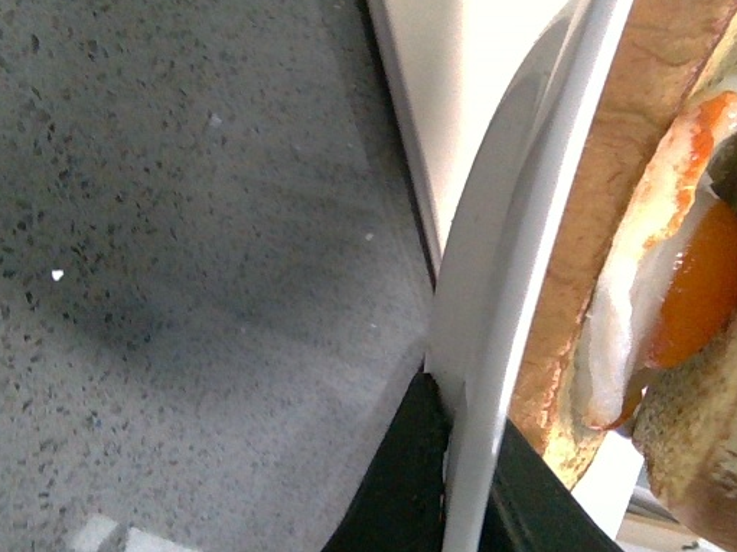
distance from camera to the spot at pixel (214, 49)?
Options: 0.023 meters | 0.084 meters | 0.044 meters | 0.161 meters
0.161 meters
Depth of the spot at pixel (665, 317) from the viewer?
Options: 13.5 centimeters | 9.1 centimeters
13.5 centimeters
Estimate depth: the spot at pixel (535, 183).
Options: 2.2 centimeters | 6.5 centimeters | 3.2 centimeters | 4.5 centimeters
6.5 centimeters
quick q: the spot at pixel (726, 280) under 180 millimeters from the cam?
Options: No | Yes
Yes
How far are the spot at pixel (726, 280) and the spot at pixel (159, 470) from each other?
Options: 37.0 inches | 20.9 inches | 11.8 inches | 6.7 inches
6.7 inches
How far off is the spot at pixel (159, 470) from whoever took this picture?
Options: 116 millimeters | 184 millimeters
184 millimeters
